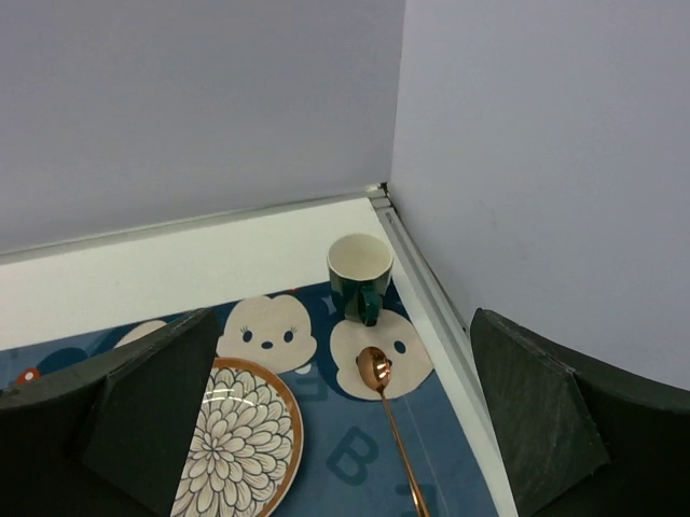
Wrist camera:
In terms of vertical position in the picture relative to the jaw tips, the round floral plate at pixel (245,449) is further down.
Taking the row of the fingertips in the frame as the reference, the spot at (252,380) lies below it.
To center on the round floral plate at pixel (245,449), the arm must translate left.
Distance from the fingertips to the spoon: 398 millimeters.
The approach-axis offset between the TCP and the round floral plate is 64 millimeters.
